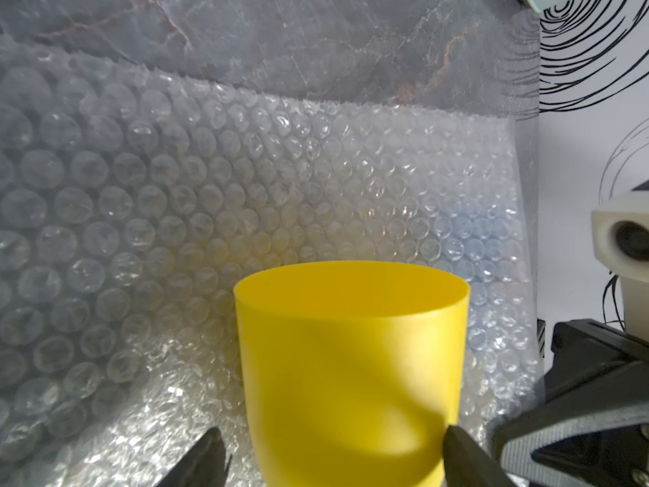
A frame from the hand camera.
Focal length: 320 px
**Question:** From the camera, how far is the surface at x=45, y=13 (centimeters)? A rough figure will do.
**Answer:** approx. 9 cm

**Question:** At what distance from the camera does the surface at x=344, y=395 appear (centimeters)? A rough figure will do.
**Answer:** approx. 8 cm

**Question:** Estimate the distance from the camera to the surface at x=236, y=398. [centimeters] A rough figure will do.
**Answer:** approx. 13 cm

